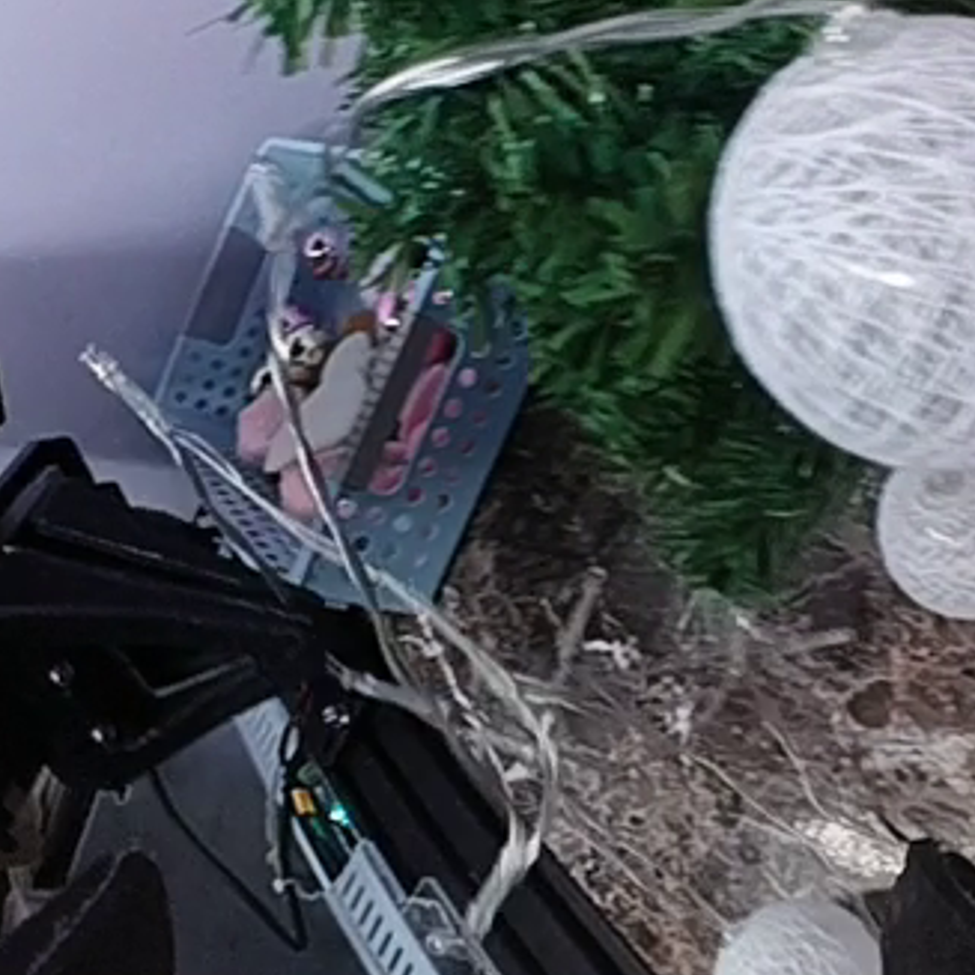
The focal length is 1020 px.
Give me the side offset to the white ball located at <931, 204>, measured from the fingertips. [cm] Right by 3.7cm.
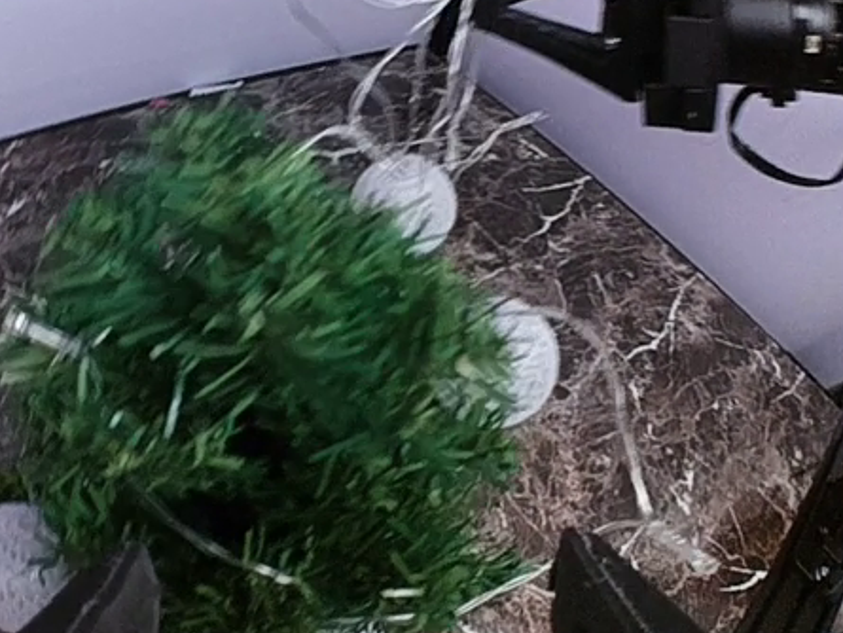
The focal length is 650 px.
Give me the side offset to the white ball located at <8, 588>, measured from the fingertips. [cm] Left by 11.7cm.
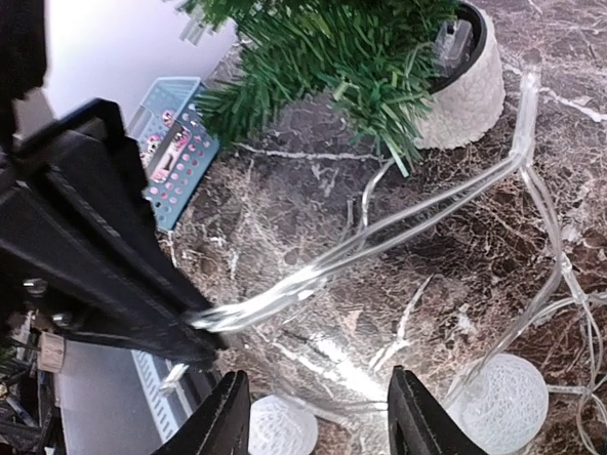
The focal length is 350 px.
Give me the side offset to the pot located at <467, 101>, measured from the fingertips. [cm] Right by 8.8cm.
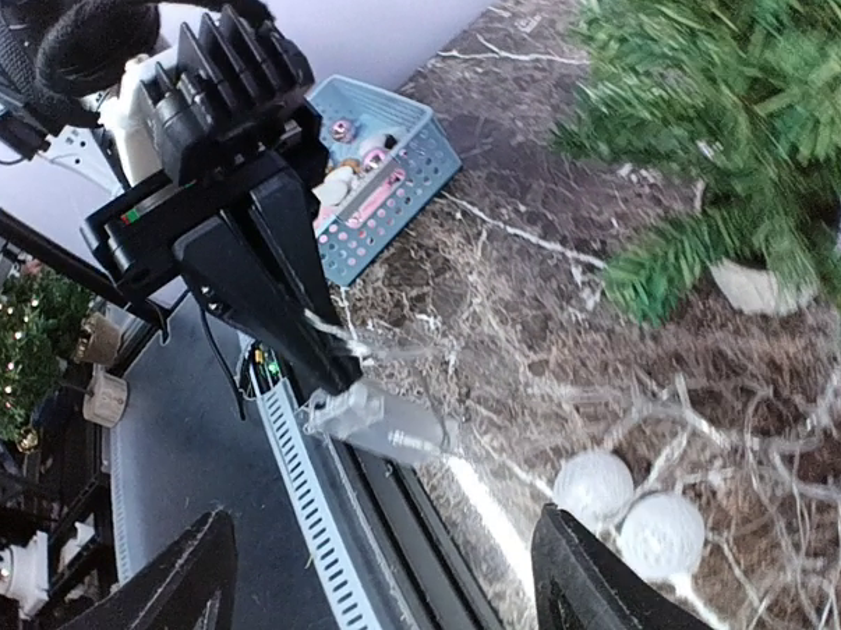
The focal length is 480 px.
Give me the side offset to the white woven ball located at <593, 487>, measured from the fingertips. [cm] Right by 12.2cm.
